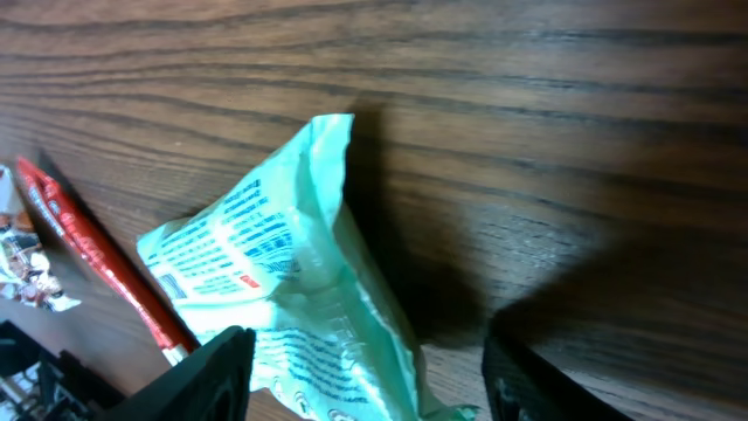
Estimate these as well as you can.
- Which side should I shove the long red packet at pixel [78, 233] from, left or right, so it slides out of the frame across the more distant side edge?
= left
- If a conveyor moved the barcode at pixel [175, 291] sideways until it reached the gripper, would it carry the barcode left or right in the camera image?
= right
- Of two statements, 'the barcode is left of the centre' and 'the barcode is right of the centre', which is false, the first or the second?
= the second
